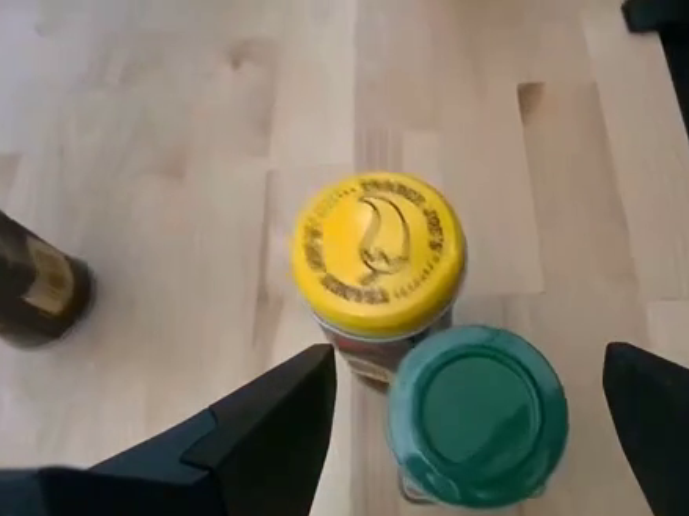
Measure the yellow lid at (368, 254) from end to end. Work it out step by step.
Physical size ≈ 4.7 cm
Opposite edges: (292, 254), (463, 254)
Size in the image = 463 - 292 = 171 px
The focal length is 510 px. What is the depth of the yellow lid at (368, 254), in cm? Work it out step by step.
Distance from the camera = focal length × physical size / size in the image = 510 × 4.7 / 171 = 14.0 cm
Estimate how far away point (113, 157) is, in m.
0.281
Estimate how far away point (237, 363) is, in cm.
23.7
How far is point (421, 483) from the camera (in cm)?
11.7
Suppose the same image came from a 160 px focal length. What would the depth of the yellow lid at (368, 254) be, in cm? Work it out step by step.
Distance from the camera = focal length × physical size / size in the image = 160 × 4.7 / 171 = 4.4 cm
